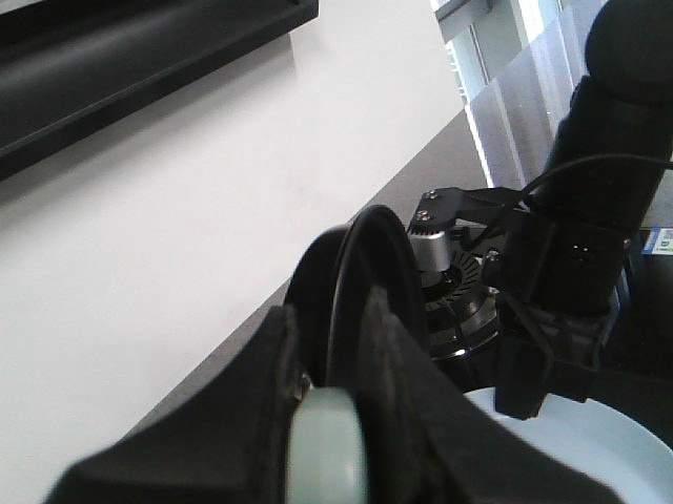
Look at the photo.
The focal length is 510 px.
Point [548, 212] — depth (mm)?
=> 286
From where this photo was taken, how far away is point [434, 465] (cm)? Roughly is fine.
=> 6
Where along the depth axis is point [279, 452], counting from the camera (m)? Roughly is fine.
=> 0.08
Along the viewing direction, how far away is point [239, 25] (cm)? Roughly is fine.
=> 63
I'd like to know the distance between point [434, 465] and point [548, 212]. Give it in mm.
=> 247
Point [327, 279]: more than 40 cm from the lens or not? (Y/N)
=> N
